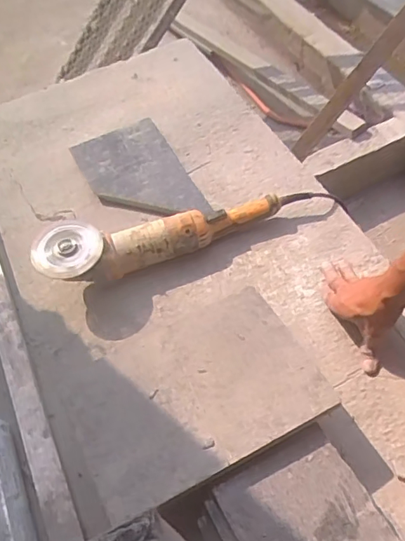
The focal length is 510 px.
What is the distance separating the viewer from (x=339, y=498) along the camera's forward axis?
538 mm

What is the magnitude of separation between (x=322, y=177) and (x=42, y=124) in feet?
3.314

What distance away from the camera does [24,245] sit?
910mm

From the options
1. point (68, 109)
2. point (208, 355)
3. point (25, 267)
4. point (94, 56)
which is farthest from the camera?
point (94, 56)

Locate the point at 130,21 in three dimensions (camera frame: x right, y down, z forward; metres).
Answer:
(-0.292, -1.004, 2.100)

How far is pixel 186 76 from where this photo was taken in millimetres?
1140

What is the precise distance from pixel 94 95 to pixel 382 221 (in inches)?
47.93

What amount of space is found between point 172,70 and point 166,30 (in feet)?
3.261

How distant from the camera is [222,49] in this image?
253.2cm

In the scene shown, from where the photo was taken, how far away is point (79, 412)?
58.4 centimetres

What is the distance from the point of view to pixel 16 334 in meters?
0.753

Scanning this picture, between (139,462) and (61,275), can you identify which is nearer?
(139,462)

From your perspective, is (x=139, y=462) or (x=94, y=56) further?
(x=94, y=56)

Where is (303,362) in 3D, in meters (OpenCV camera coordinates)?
(0.121, 0.111, 0.605)

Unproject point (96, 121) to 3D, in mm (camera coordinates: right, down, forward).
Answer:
(-227, -319, 1105)

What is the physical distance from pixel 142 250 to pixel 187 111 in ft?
1.401

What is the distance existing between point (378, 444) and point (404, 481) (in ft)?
0.172

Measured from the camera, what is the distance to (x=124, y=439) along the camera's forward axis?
560 millimetres

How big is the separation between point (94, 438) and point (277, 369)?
22.7 centimetres

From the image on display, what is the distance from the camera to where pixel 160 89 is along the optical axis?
114.1 cm

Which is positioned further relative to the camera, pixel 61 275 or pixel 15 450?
pixel 61 275

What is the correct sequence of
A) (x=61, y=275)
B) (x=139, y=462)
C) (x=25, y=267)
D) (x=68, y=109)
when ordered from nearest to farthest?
(x=139, y=462) → (x=61, y=275) → (x=25, y=267) → (x=68, y=109)

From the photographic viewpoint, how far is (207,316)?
659 millimetres
